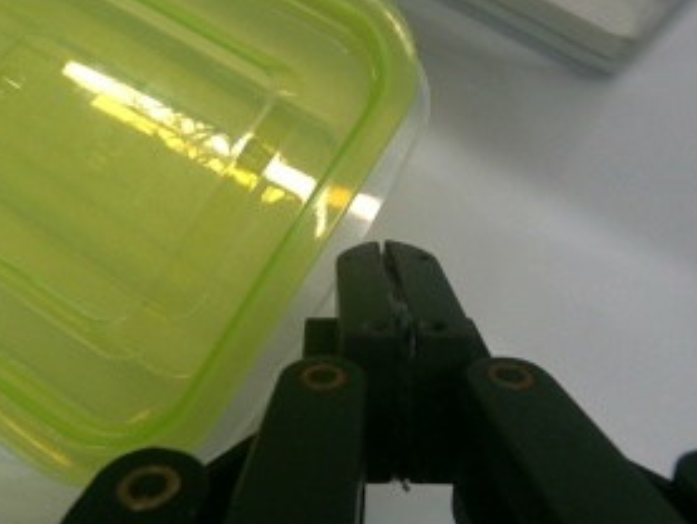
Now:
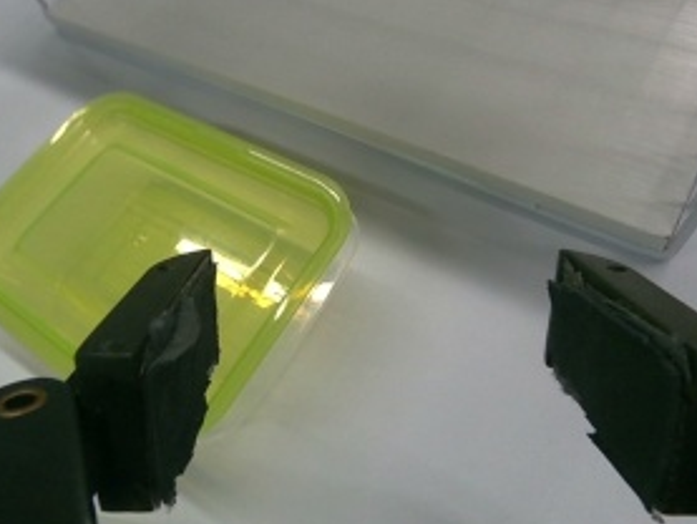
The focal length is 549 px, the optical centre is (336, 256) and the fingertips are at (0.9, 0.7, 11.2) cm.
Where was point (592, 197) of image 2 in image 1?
out of view
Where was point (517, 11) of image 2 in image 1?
out of view
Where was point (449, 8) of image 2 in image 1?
out of view
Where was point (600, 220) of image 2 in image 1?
[541, 9]
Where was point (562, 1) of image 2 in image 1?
out of view
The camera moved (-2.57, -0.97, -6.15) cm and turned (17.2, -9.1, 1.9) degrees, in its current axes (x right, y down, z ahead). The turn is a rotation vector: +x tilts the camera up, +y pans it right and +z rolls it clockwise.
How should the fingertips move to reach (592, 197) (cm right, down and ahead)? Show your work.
Same point in image 1: out of view, so can't triangulate
Depth ≈ 22.5 cm
Right of the camera = (x − centre x) × depth ÷ focal length = (592 − 336) × 22.5 ÷ 549 = 10.5 cm
Down from the camera = (y − centre y) × depth ÷ focal length = (197 − 256) × 22.5 ÷ 549 = -2.4 cm
Offset = (right, down, depth) − fingertips = (10.5, -2.4, 22.5) − (0.9, 0.7, 11.2) = (9.6, -3.1, 11.3) cm
Would closing now pinch that exact spot? no
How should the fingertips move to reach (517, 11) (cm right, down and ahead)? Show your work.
Same point in image 1: out of view, so can't triangulate
Depth ≈ 28.4 cm
Right of the camera = (x − centre x) × depth ÷ focal length = (517 − 336) × 28.4 ÷ 549 = 9.4 cm
Down from the camera = (y − centre y) × depth ÷ focal length = (11 − 256) × 28.4 ÷ 549 = -12.7 cm
Offset = (right, down, depth) − fingertips = (9.4, -12.7, 28.4) − (0.9, 0.7, 11.2) = (8.5, -13.4, 17.2) cm
Would closing now pinch that exact spot? no
